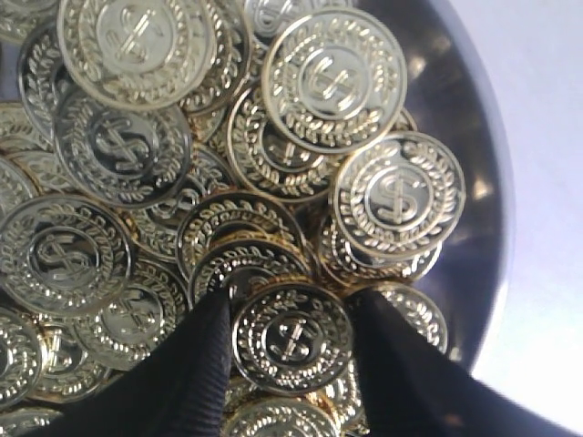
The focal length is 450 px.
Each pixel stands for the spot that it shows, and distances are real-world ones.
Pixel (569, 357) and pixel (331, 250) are 9 cm apart.
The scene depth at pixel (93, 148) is 11 cm.
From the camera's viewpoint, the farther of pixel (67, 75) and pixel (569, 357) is pixel (569, 357).
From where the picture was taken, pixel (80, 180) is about 11 cm away.
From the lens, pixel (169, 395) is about 7 cm away.
